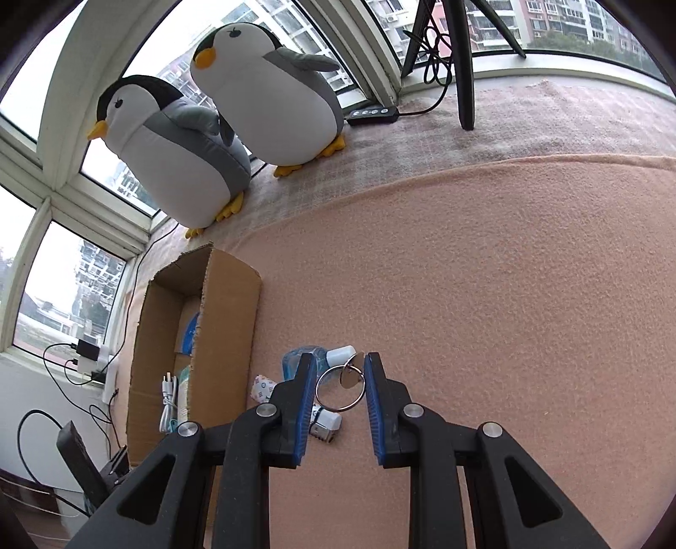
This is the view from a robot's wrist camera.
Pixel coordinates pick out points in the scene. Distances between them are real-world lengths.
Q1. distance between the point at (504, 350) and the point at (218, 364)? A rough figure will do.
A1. 20 centimeters

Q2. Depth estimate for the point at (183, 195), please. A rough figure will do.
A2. 31 centimeters

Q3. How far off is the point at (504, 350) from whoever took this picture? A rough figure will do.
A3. 13 centimeters

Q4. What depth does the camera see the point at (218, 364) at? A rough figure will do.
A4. 19 centimeters

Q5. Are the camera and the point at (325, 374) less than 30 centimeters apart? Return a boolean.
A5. true

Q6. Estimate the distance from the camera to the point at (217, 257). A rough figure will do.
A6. 20 centimeters

